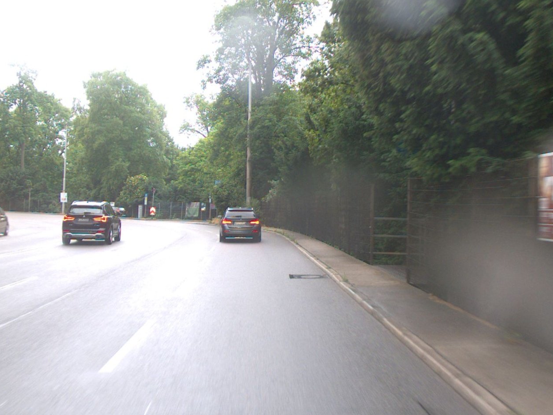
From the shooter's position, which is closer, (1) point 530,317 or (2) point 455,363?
(2) point 455,363

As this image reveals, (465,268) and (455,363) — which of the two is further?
(465,268)

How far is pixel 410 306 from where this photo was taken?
10.2 metres

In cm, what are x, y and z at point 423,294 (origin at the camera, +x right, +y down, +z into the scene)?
(239, 133, 1154)

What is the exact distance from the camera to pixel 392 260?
18.8 m

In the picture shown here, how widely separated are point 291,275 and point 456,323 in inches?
306

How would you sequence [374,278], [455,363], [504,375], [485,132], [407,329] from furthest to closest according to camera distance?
1. [374,278]
2. [485,132]
3. [407,329]
4. [455,363]
5. [504,375]

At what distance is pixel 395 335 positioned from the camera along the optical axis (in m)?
8.56

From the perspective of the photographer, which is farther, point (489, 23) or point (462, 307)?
point (462, 307)

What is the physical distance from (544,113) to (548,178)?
82.1 inches

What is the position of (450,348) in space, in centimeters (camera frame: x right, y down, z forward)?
(177, 136, 725)

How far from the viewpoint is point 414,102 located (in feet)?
37.0

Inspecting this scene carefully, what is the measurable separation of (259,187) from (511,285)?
45.5 meters

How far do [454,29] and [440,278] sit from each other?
4608 mm

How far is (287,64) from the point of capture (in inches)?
2103

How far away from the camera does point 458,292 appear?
1022 cm

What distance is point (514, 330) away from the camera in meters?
7.72

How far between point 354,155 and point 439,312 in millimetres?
10071

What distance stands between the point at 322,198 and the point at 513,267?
20.6 meters

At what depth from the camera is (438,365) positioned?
6.80 metres

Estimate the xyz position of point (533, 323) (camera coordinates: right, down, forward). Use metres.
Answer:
(3.08, 1.32, 8.56)

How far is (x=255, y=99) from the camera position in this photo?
5654 centimetres

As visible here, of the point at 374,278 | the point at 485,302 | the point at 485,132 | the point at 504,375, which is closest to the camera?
the point at 504,375
